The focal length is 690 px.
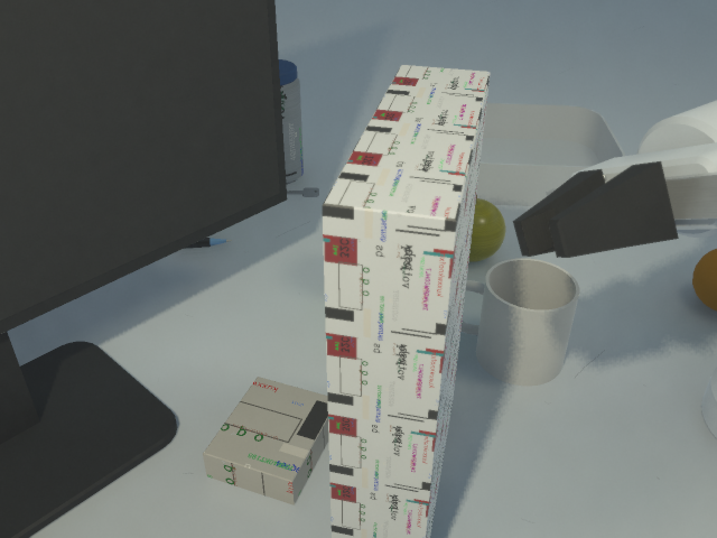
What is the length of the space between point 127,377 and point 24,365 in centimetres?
9.8

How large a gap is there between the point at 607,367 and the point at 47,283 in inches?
19.16

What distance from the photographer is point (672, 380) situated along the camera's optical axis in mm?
627

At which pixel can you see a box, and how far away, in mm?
(399, 298), 313 mm

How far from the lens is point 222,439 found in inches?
20.90

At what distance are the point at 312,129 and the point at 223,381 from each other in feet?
1.88

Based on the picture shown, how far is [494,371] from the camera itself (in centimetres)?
62.7

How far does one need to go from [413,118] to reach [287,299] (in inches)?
15.12

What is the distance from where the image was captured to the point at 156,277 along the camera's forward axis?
2.484ft

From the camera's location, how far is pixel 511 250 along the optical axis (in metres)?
0.81

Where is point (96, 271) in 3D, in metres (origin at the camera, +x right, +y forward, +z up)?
(-0.205, 0.540, -0.002)

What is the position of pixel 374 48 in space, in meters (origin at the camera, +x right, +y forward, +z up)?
(0.034, 1.442, 0.460)

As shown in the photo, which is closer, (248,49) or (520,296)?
(248,49)

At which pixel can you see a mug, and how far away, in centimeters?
(521, 332), 58.8 centimeters

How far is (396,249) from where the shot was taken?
299mm

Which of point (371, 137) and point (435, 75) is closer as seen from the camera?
point (371, 137)

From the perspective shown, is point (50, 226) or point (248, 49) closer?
point (50, 226)

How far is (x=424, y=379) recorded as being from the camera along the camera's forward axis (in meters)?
0.34

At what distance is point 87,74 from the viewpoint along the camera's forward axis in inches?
18.59
